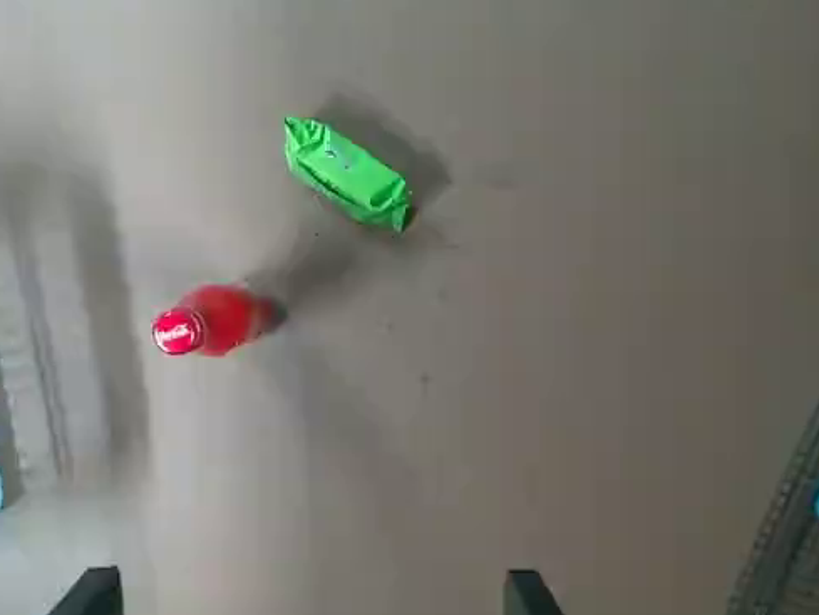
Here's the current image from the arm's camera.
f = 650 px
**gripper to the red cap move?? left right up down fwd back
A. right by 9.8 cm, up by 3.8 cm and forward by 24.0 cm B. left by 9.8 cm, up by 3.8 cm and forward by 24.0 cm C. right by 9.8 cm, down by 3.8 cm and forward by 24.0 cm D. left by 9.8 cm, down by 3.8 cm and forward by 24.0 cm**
B

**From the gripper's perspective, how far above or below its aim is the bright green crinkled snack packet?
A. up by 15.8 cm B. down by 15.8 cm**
A

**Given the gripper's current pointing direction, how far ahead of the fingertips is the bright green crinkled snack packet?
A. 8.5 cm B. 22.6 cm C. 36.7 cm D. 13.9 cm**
C

